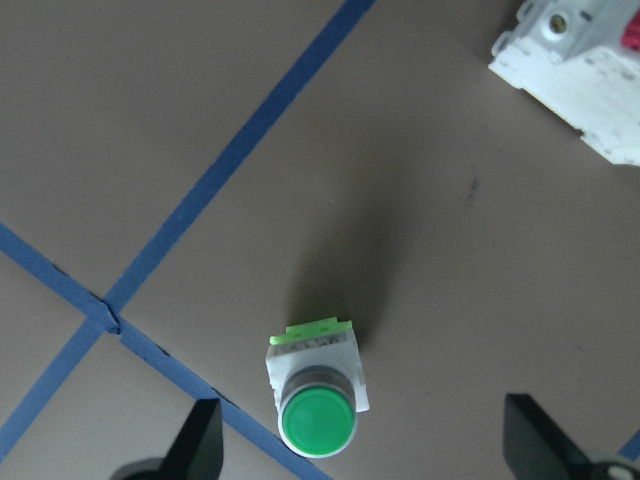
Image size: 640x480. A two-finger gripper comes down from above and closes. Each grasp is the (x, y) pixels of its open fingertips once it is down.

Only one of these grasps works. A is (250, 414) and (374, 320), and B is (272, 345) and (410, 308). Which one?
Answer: A

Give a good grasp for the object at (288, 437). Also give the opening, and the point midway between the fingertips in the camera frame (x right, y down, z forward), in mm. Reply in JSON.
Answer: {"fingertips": [[300, 287], [337, 466]], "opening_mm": 77, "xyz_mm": [-3, 57, 187]}

